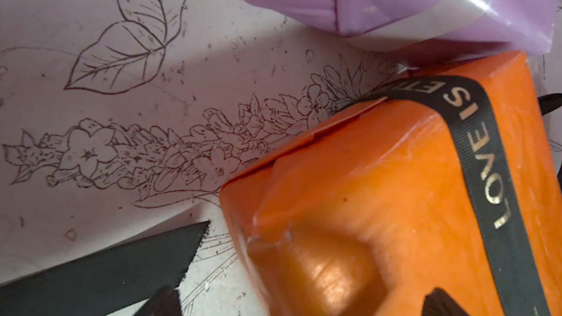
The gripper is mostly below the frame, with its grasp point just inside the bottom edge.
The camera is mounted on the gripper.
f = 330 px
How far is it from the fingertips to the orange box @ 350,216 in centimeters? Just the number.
2.7

